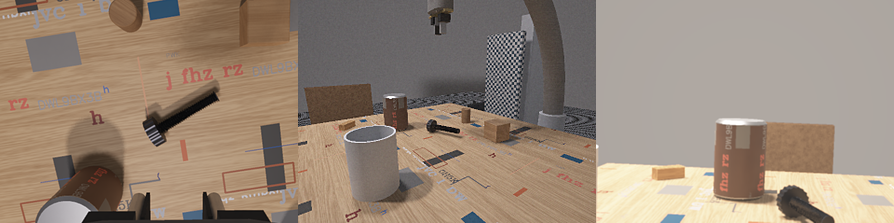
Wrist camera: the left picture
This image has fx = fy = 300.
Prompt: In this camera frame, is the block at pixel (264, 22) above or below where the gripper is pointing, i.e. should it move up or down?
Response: up

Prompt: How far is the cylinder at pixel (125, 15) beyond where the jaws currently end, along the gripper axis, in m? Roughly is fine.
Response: 0.23 m

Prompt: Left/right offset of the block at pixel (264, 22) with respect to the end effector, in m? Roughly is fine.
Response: 0.10 m to the right

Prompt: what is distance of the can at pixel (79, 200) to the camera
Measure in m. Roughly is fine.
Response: 0.31 m

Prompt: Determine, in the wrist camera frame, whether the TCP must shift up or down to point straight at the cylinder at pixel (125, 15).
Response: up

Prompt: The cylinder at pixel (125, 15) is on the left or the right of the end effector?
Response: left

